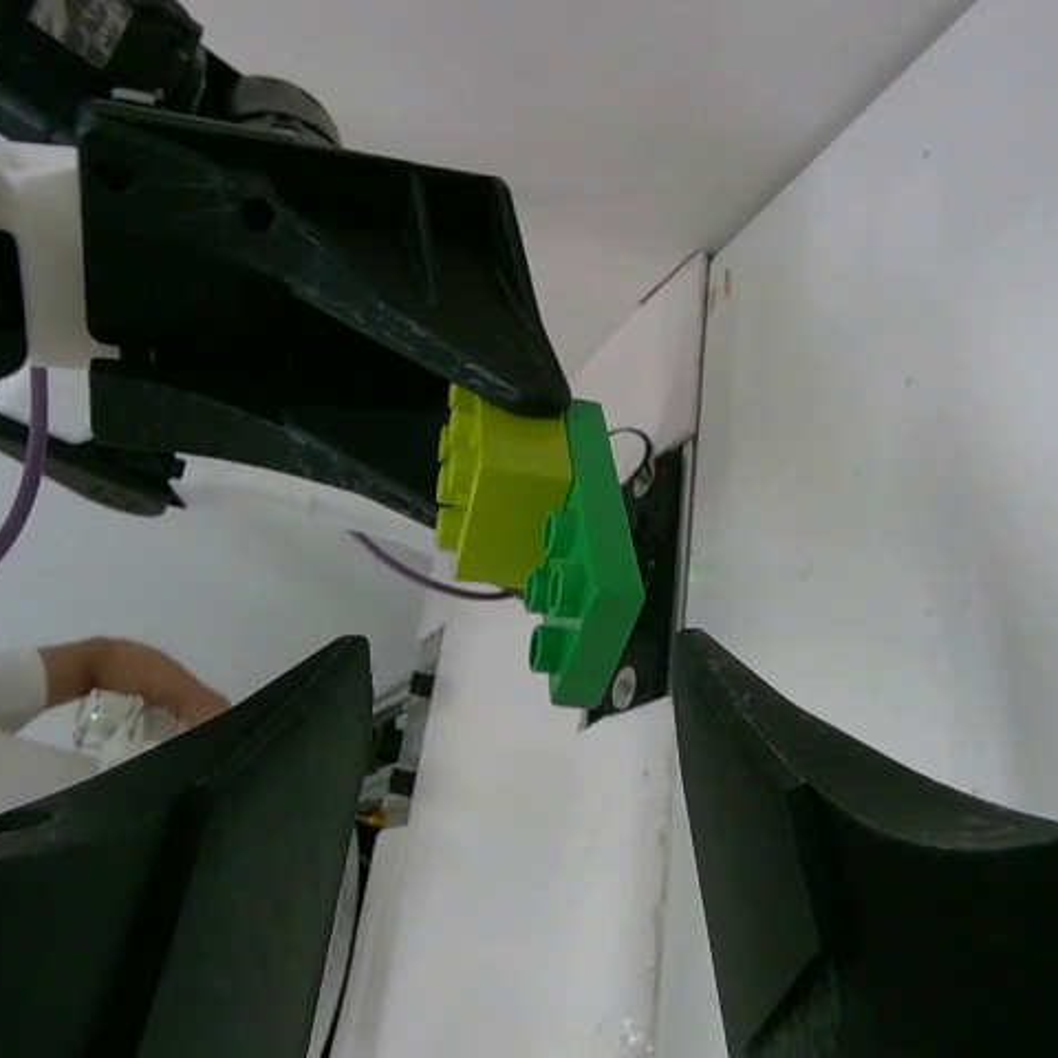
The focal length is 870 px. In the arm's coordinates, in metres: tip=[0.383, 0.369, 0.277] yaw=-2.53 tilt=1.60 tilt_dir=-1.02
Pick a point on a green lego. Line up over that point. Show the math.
Green lego: at (589, 596)
Going straight down, the gripper lands at: (576, 666)
Offset right in the picture ≈ 0.010 m
Offset up in the picture ≈ 0.008 m
Picture right, in the arm's axes = (cos(yaw), sin(yaw)) = (cos(-2.53), sin(-2.53)) = (-0.819, -0.574)
Picture up, in the arm's axes = (-sin(yaw), cos(yaw)) = (0.574, -0.819)
Move = offset right * picture right + offset up * picture up = 0.010 * (-0.819, -0.574) + 0.008 * (0.574, -0.819) = (-0.004, -0.012) m
Target = tip + move = (0.383, 0.369) + (-0.004, -0.012) = (0.379, 0.357) m
Distance to move = sqrt((-0.004)^2 + (-0.012)^2) = 0.013 m
Lined up before moving (within 0.02 m)? 0.013 < 0.02, so yes
